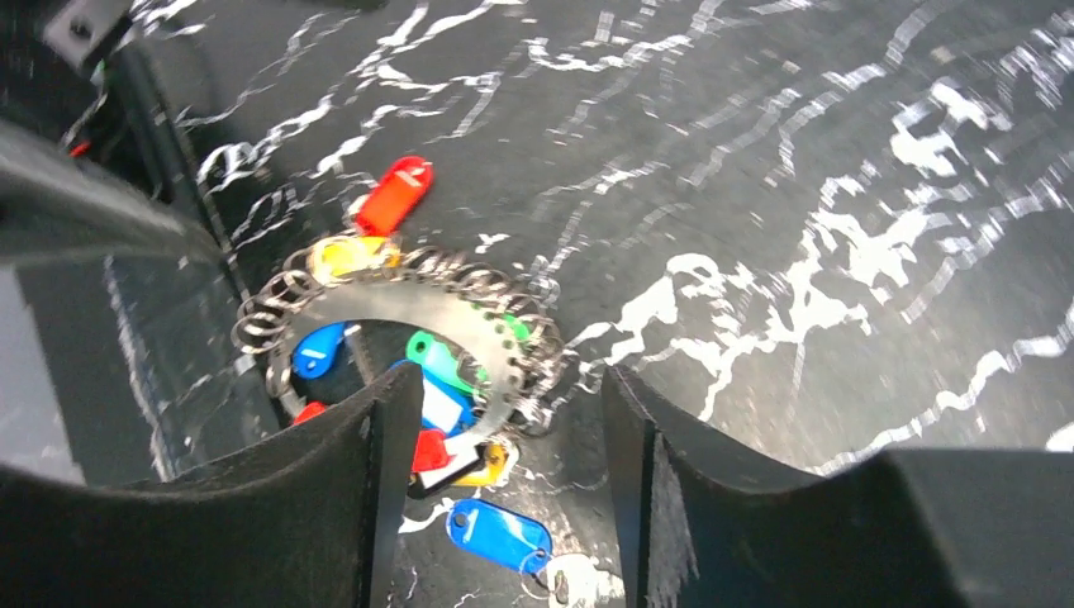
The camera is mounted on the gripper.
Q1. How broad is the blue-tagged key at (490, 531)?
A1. Approx. 2.2 cm

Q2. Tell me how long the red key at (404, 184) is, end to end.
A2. Approx. 5.0 cm

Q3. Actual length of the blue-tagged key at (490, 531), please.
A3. Approx. 4.9 cm

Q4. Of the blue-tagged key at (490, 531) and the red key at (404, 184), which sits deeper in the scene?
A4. The red key

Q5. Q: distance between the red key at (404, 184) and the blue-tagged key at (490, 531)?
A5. Approx. 17.2 cm

